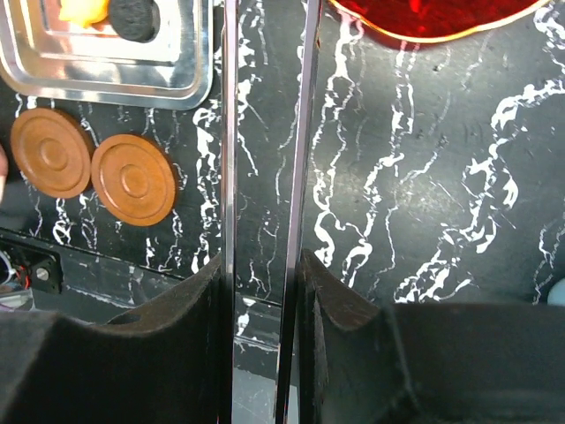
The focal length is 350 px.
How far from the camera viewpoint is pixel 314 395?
67mm

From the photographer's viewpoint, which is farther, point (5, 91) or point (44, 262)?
point (44, 262)

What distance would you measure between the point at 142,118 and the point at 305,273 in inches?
13.41

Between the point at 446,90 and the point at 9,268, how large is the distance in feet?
1.958

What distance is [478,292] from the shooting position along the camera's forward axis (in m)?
0.366

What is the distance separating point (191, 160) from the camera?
15.19 inches

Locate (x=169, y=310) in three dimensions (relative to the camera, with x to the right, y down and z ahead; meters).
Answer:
(-0.026, 0.022, 0.078)

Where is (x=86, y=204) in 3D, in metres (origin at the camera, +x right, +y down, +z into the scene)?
(-0.251, -0.014, 0.440)

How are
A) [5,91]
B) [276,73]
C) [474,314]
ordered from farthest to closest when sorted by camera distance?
[5,91]
[276,73]
[474,314]

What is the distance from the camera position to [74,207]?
446mm

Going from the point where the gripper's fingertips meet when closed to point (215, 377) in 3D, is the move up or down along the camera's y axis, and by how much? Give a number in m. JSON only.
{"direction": "down", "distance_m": 0.026}

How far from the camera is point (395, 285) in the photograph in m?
0.384

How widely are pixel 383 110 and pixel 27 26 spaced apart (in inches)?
15.22

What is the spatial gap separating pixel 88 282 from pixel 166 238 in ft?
0.526

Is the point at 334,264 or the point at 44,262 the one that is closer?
the point at 334,264

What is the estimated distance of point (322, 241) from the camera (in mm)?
385

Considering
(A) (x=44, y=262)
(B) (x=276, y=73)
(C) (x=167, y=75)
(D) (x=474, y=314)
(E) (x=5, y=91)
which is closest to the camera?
(D) (x=474, y=314)

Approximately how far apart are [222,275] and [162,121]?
31.4 cm

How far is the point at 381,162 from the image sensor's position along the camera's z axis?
0.340 m

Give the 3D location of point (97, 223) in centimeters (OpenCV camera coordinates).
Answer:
(-24.0, 1.0, 44.7)

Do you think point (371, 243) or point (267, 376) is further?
point (267, 376)

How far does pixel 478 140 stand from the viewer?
31.4 cm

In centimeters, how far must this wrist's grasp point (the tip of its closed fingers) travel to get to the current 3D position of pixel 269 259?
26.1

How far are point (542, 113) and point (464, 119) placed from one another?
2.43 inches

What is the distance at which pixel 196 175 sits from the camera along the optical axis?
0.390 meters

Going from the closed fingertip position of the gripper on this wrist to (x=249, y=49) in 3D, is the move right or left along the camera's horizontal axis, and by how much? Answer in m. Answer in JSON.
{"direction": "left", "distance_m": 0.024}

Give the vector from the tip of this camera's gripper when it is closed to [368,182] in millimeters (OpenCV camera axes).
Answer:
(94, -50, 201)
